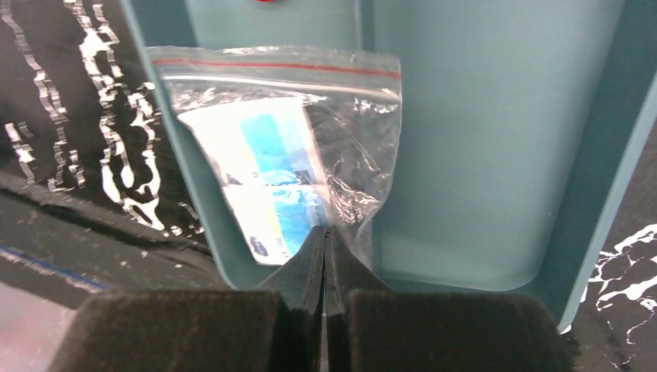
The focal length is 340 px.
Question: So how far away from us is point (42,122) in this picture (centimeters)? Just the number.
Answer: 19.1

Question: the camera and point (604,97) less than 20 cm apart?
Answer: Yes.

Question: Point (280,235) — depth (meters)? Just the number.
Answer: 0.155

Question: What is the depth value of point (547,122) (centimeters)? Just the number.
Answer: 11.9

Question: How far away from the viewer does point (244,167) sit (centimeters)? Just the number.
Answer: 13.5

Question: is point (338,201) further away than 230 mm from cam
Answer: No.

